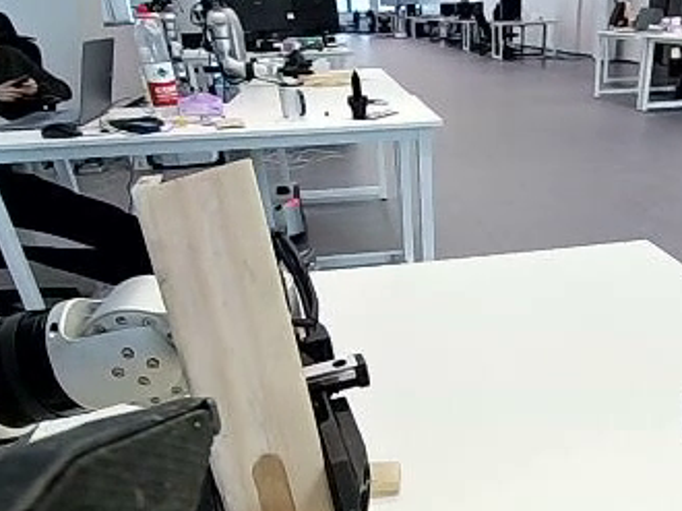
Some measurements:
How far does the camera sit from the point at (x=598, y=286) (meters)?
0.749 m

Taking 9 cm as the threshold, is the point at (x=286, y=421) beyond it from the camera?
Yes

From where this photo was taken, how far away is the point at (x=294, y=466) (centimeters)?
21.7 cm

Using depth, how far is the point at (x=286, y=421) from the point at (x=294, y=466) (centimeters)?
1.7 cm

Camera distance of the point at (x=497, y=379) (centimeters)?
57.3 cm

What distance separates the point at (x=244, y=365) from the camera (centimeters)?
21.5 cm

